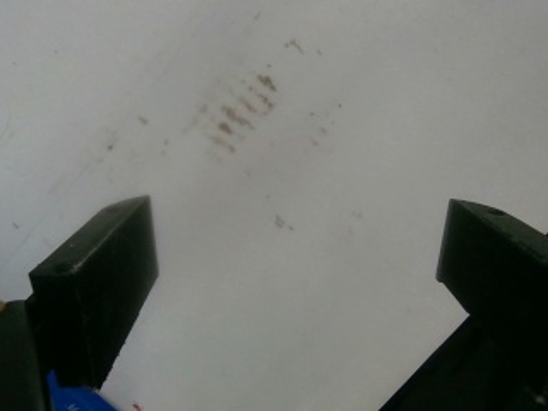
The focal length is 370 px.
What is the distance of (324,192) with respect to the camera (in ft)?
0.928

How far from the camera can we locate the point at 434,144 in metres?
0.284

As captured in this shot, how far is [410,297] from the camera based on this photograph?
0.965 feet

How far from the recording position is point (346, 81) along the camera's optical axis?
0.907ft

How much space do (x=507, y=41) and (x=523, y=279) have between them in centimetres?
27.5

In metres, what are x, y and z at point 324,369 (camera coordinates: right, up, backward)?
(0.040, -0.130, -0.296)

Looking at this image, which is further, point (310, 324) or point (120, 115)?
point (310, 324)

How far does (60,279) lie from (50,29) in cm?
27.1

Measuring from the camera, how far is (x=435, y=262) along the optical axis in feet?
0.960

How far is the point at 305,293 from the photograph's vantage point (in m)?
0.289

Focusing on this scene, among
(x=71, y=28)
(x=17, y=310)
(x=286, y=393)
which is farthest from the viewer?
(x=286, y=393)

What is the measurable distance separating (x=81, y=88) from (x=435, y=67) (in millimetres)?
262

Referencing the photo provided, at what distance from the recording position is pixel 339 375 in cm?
29.7

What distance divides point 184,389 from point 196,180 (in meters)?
0.166

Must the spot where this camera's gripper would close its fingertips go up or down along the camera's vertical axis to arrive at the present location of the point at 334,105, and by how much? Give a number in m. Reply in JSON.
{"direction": "up", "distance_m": 0.082}

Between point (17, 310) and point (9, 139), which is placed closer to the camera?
point (17, 310)

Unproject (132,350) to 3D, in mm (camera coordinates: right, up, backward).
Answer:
(-111, -113, -286)

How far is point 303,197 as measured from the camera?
0.282m

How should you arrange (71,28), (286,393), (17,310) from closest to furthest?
(17,310) → (71,28) → (286,393)

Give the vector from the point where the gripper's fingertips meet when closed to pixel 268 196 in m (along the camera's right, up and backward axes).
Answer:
(-0.010, 0.015, -0.167)

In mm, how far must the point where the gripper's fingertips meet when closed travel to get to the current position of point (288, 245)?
173

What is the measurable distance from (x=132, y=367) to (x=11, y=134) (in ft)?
0.655

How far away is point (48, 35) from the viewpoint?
0.859 feet

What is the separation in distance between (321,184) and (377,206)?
0.047 metres

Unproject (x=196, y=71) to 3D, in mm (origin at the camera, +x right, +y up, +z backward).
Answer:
(-57, 98, -270)

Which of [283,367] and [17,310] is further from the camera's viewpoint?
[283,367]

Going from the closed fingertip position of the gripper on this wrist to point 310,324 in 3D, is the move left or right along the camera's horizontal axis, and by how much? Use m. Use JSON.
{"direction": "right", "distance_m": 0.023}
